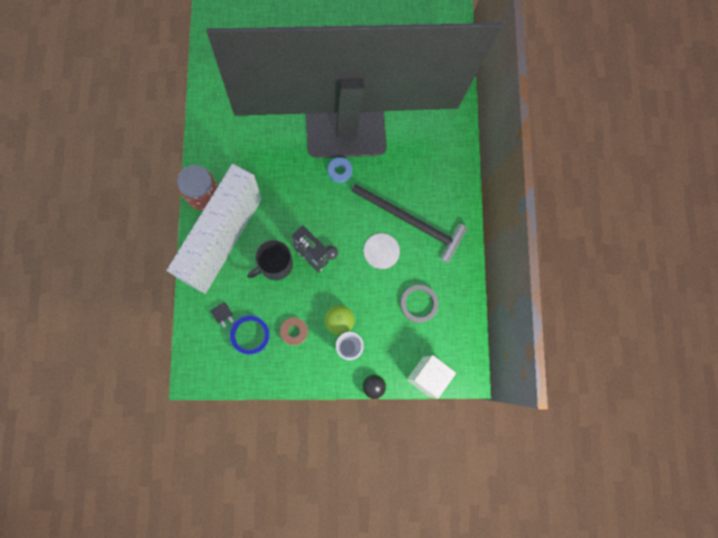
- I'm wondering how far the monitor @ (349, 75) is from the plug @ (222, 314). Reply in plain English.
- About 66 centimeters.
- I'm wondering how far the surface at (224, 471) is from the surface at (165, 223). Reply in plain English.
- About 106 centimeters.
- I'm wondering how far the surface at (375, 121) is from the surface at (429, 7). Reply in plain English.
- About 41 centimeters.
